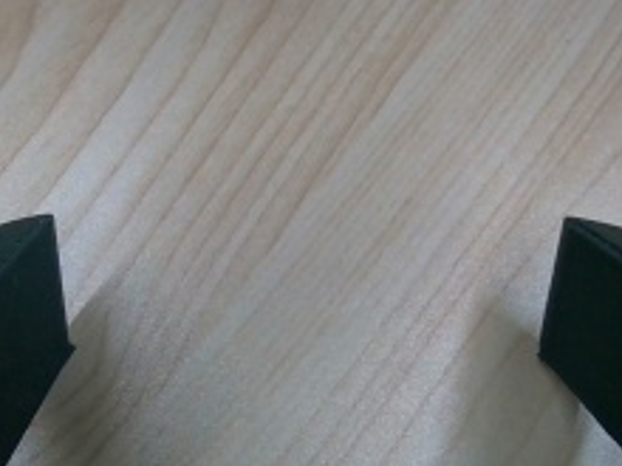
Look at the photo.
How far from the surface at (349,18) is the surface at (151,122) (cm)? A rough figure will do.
around 5 centimeters

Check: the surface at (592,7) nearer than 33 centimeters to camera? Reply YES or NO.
YES

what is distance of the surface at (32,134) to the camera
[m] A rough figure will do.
around 0.12 meters

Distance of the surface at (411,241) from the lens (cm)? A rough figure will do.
around 11 centimeters

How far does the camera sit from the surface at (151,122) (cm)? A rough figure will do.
around 12 centimeters

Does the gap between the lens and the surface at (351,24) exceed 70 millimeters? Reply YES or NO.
YES

